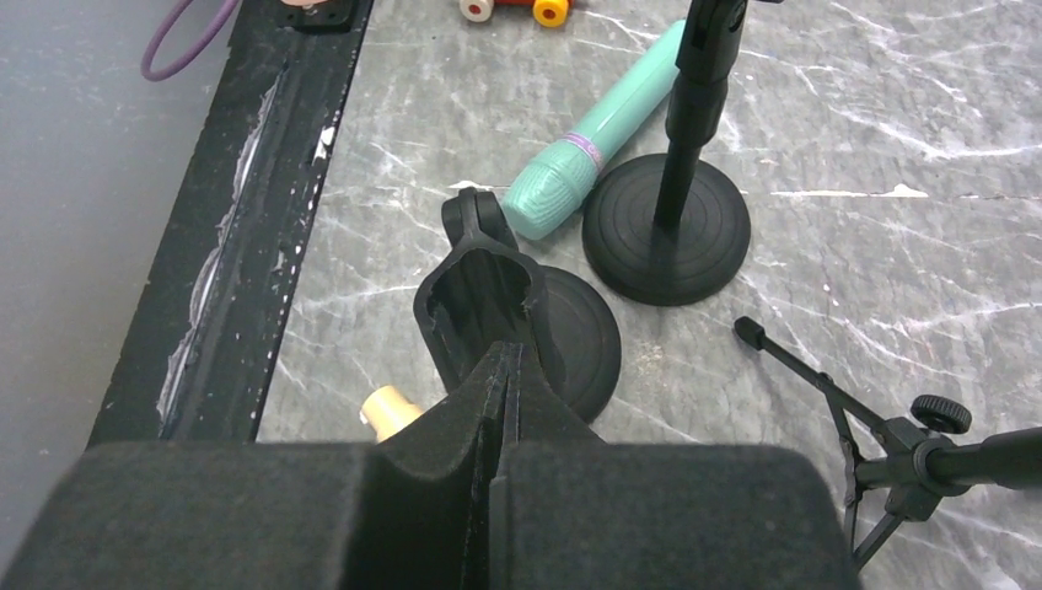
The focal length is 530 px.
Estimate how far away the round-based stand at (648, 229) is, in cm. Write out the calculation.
True span: about 10.8 cm
Edges: (583, 229), (750, 229)
Span in pixels = 750 - 583 = 167 px
Distance = focal length * true span / span in pixels = 530 * 10.8 / 167 = 34.3 cm
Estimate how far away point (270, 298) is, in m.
0.383
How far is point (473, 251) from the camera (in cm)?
15.4
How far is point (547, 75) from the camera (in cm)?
42.6
